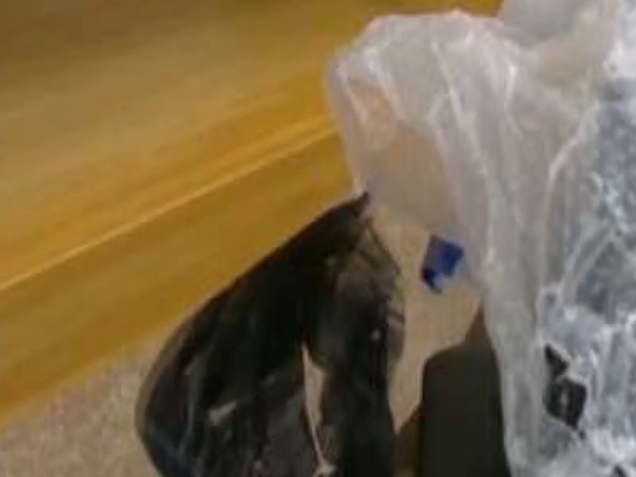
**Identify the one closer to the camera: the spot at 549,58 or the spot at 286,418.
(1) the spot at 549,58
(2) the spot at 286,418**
(1) the spot at 549,58

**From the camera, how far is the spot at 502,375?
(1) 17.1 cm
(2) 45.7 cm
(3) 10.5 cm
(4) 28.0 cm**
(3) 10.5 cm

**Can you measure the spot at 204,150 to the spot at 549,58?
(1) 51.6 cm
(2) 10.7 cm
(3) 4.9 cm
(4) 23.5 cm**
(1) 51.6 cm

